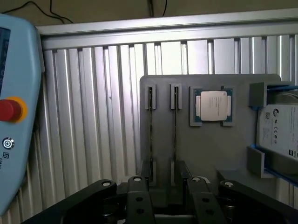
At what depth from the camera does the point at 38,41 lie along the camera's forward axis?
25.9 cm

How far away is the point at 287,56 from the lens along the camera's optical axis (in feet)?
0.892

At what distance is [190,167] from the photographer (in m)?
0.279

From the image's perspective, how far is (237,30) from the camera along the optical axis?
27.2cm

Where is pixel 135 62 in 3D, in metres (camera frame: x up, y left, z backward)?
(0.079, 0.020, -0.281)

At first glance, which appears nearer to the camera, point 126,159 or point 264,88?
point 264,88

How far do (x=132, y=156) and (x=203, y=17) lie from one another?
237 mm

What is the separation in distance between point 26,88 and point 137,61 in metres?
0.163

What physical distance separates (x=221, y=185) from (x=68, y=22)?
4.372 ft

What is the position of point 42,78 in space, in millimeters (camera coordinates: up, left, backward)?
(56, 168, -287)

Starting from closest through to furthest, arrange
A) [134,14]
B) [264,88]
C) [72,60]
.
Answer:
[264,88], [72,60], [134,14]

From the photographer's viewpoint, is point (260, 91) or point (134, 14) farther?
point (134, 14)

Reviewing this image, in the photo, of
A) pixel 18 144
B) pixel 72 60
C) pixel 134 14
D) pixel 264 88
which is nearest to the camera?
pixel 264 88

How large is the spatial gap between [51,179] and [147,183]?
257 mm

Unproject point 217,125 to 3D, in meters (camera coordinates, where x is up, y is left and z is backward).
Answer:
(-0.017, -0.103, -0.273)

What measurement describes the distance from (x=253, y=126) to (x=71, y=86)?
0.285m

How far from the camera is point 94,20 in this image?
1.138 m

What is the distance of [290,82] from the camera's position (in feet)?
0.744

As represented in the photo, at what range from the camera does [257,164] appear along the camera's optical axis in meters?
0.246

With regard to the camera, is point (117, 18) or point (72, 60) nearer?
point (72, 60)

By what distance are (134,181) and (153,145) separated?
172 millimetres

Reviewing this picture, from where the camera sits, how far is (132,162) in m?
0.292

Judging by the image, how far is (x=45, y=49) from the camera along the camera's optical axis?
0.937 feet
